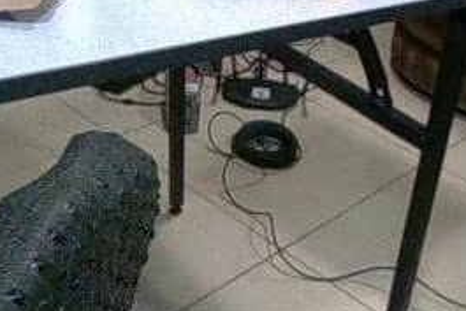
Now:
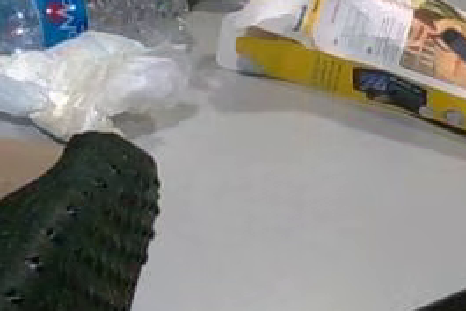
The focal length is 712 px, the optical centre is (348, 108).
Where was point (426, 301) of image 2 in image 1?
[233, 37]
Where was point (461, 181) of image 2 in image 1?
out of view
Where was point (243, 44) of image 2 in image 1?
out of view
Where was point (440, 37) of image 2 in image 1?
out of view
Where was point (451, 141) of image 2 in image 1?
out of view
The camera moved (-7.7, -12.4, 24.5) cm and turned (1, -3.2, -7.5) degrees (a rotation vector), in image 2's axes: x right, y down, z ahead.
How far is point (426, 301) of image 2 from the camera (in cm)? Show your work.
In image 1: (233, 37)
Lens distortion: small
Corrected for the turn = (233, 37) rotated by (-1, 3.2, 7.5) degrees = (283, 38)
Disparity in y = 38 - 301 = -263 px
Pixels from centre = 38 - 108 = -70 px
Depth = (focal length * move down - pixels from centre * move ahead) / disparity = (712 * (-12.4) - (-70) * 24.5) / (-263) = (-8828.8 - (-1715)) / (-263) = -7113.8 / (-263) = 27.0 cm
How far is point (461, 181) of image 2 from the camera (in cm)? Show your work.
In image 1: out of view, so can't triangulate
Depth ~ 35.4 cm
